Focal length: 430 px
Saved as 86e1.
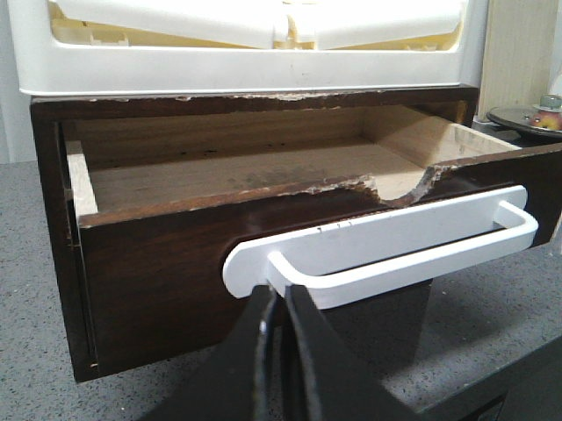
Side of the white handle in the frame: right.
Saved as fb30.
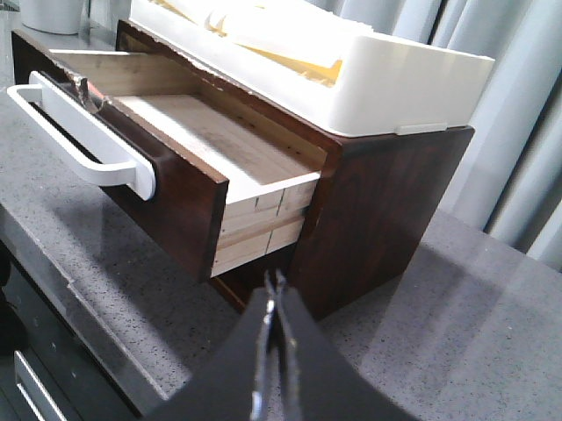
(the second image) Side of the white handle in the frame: left.
